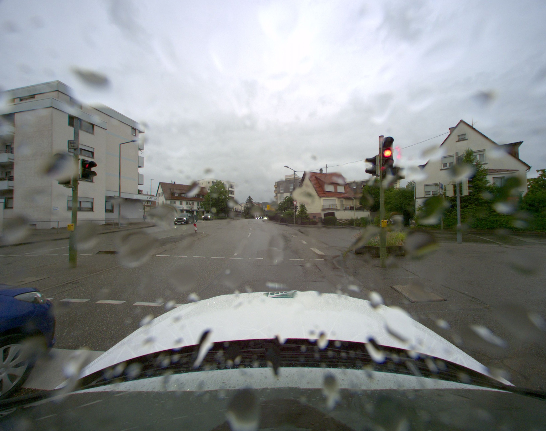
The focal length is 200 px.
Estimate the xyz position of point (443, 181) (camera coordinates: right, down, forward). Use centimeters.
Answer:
(1792, -352, 2198)

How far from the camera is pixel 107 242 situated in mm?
11296

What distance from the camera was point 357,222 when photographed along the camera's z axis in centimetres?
2527

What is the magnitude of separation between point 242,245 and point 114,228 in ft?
59.3

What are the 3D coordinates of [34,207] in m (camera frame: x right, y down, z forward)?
(-24.18, -0.68, 20.38)

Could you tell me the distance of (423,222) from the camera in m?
20.6

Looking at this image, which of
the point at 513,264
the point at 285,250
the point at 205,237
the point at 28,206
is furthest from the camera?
the point at 28,206

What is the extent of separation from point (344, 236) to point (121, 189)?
102 feet

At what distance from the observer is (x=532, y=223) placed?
15.9m

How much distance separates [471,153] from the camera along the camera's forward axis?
18967 millimetres

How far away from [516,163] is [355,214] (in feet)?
55.1

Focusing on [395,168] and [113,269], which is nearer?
[395,168]

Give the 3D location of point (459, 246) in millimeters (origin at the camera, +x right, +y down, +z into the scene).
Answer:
(7497, 1300, 8372)

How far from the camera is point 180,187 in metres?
76.6

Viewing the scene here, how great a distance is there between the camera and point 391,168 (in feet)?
17.5

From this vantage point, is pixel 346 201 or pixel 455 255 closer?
pixel 455 255

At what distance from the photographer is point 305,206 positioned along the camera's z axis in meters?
32.5

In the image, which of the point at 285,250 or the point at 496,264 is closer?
the point at 496,264

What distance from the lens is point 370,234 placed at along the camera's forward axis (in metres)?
7.41

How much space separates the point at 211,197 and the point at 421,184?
62.5 meters

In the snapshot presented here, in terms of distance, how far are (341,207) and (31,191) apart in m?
38.1

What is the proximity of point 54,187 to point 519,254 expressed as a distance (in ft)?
107

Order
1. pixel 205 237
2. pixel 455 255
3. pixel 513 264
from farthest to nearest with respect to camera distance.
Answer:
pixel 205 237 → pixel 455 255 → pixel 513 264
